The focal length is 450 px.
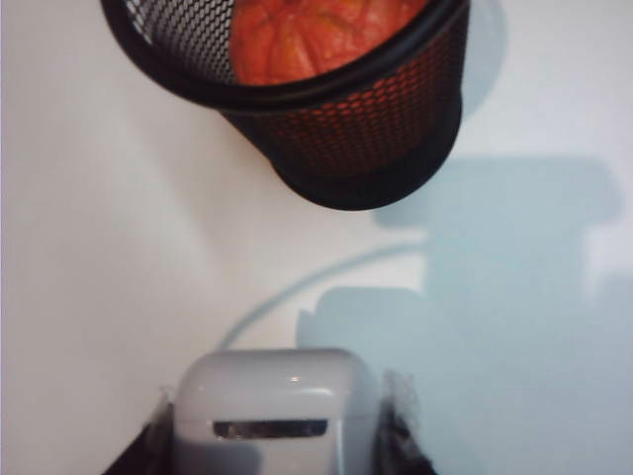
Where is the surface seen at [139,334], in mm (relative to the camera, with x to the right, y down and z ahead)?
(-82, 44, 202)

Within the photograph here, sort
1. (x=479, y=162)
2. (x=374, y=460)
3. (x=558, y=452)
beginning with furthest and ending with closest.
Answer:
(x=479, y=162) > (x=558, y=452) > (x=374, y=460)

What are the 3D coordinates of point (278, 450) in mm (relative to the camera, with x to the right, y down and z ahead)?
(-9, 44, 92)

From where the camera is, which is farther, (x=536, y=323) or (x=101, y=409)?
(x=101, y=409)

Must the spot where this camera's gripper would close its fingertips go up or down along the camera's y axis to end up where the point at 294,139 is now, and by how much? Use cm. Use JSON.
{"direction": "up", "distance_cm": 6.4}

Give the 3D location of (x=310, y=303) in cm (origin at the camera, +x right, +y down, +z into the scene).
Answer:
(-0.5, 2.8, 18.5)

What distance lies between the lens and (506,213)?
0.566ft

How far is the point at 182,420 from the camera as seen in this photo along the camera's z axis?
93 mm

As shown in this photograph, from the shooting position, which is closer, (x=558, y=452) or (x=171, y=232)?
(x=558, y=452)

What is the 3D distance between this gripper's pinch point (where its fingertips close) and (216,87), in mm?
70

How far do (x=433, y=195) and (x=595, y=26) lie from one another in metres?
0.092

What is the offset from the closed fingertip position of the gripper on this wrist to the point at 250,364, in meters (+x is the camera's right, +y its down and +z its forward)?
(-0.007, -0.009, 0.003)

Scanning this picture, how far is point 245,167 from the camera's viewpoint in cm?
20.5

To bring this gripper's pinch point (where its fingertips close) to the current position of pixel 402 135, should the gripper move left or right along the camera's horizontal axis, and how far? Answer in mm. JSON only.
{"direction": "right", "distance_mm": 34}

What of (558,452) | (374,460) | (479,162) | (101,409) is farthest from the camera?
(101,409)

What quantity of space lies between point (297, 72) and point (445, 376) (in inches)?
4.65

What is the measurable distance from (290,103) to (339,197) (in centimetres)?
8.9

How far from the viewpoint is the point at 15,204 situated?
0.234m

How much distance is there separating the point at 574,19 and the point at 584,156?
0.058 m

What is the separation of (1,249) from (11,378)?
0.213 ft

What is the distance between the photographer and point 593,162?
0.553ft

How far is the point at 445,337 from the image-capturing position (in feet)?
0.556

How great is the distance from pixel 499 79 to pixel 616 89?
42mm

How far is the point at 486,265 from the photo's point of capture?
171 millimetres

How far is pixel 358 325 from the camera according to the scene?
0.179m

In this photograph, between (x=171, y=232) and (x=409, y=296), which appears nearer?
(x=409, y=296)

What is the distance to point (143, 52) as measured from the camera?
102 mm
